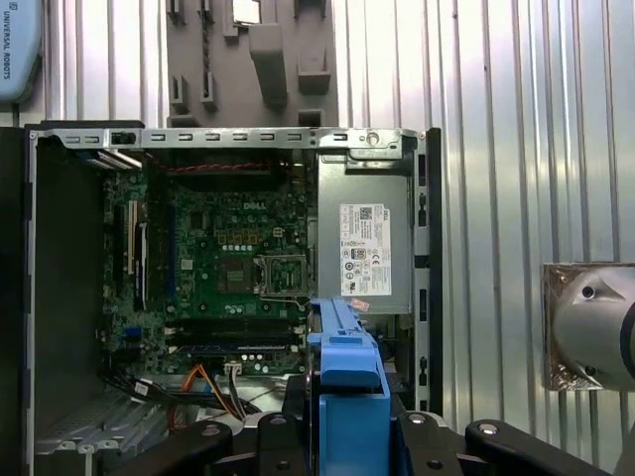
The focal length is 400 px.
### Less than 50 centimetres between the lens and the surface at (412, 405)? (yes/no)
yes

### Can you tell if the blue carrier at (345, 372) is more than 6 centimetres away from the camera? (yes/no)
yes

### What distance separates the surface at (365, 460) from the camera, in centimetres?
11.6 centimetres from the camera.

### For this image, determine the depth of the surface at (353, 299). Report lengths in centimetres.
33.2 centimetres, roughly.

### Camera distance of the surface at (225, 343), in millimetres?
It's 459 millimetres away.

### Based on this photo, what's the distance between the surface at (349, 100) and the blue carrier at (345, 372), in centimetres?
My estimate is 44.0 centimetres.

